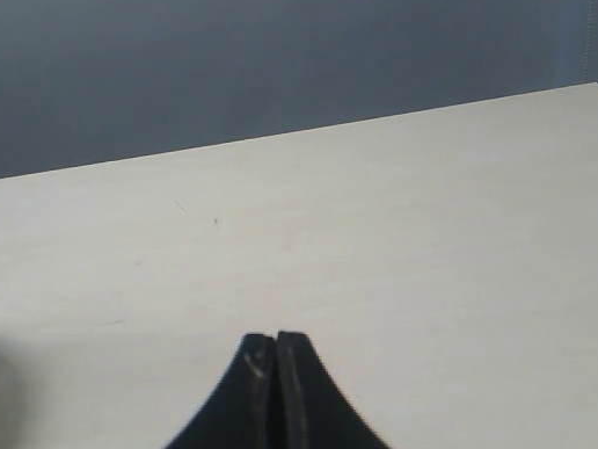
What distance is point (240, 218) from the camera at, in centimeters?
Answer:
It's roughly 49.1 cm from the lens.
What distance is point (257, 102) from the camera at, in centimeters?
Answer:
It's roughly 88.7 cm from the lens.
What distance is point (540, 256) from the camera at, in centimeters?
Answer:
It's roughly 39.4 cm from the lens.
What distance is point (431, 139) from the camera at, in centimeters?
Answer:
It's roughly 56.7 cm from the lens.
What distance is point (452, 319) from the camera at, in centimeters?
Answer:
It's roughly 35.6 cm from the lens.
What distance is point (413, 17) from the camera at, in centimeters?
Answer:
It's roughly 84.0 cm from the lens.
